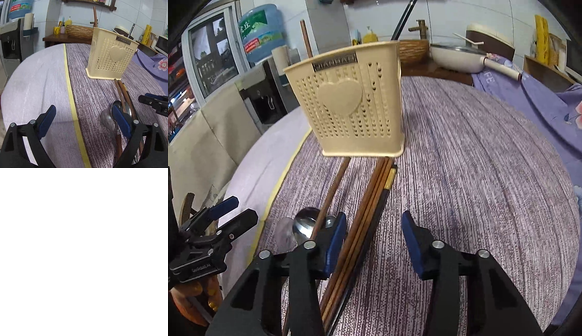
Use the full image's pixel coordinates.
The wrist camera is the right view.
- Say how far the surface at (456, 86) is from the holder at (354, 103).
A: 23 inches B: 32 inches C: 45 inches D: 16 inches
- D
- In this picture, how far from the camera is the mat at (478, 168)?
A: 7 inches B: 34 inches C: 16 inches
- A
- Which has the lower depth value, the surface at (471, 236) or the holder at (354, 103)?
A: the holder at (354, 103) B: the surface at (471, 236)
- B
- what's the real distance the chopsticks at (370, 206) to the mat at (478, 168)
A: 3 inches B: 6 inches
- B
